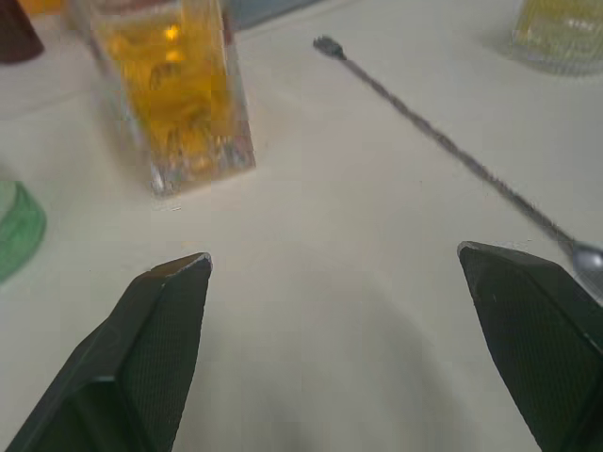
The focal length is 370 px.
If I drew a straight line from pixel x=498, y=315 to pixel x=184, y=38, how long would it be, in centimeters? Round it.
15 cm.
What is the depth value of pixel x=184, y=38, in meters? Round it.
0.15 m.
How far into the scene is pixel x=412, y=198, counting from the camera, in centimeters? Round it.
18 cm.
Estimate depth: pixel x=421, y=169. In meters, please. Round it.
0.19 m.
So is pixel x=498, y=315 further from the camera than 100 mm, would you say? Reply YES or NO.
NO.
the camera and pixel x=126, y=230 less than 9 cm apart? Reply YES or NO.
NO.
